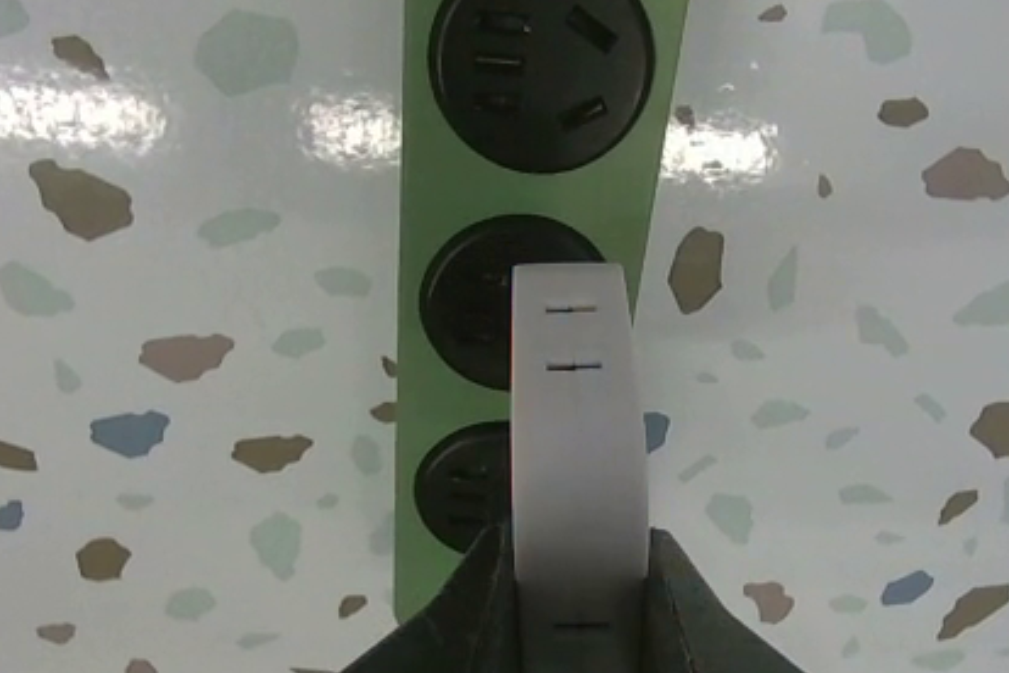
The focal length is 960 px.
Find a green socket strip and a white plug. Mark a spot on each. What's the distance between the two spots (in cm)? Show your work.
Green socket strip: at (525, 188), depth: about 16.9 cm
White plug: at (581, 398), depth: about 12.7 cm
Gap across the image: about 4.0 cm
Depth gap = 16.9 - 12.7 = 4.2 cm
Straight-line distance = sqrt(gap across the image^2 + depth gap^2) = sqrt(4.0^2 + 4.2^2) = 5.8 cm
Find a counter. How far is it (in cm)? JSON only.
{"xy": [961, 325], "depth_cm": 22.9}
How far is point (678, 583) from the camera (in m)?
0.117
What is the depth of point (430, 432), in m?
0.198
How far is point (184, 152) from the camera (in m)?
0.188
